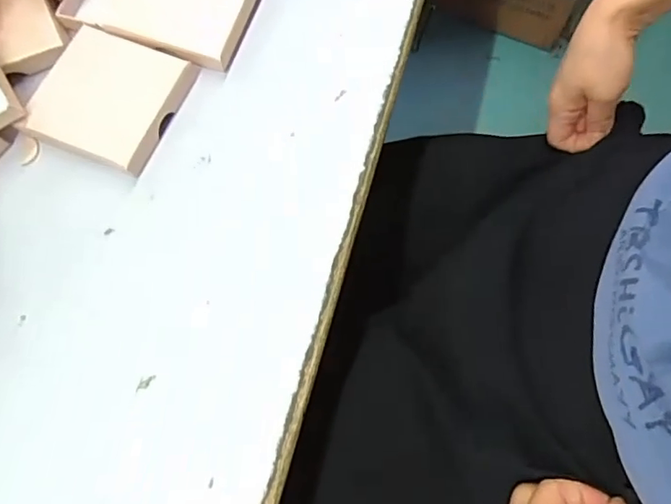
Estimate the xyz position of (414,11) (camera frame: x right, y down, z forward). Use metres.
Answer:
(0.056, -0.169, 0.352)

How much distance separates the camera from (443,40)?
3.743 ft

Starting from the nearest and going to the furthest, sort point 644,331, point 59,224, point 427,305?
point 644,331
point 59,224
point 427,305

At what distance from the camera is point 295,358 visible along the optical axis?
1.148ft

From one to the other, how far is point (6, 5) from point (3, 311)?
0.650 feet

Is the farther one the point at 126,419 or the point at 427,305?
the point at 427,305

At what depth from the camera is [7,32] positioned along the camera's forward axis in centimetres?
34.9

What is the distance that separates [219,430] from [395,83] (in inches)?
9.36

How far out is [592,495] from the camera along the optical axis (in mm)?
300

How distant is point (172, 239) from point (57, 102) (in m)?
0.106

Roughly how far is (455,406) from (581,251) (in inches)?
5.27

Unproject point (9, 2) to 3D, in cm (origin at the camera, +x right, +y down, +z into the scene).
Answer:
(-21.1, -16.4, 35.2)

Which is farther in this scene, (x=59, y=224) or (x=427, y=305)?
(x=427, y=305)

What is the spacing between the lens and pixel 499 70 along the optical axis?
1.172 m

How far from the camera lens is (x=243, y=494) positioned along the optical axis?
0.994 feet

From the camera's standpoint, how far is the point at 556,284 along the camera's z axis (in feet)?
1.079

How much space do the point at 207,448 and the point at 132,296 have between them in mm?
99

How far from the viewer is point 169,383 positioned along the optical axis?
330mm

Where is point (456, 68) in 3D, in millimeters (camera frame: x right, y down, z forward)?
(278, -423, 1155)

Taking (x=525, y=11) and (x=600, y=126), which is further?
(x=525, y=11)

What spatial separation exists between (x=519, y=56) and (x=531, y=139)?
0.798 meters

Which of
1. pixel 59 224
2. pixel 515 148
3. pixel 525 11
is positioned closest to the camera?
pixel 59 224

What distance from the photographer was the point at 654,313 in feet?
0.736
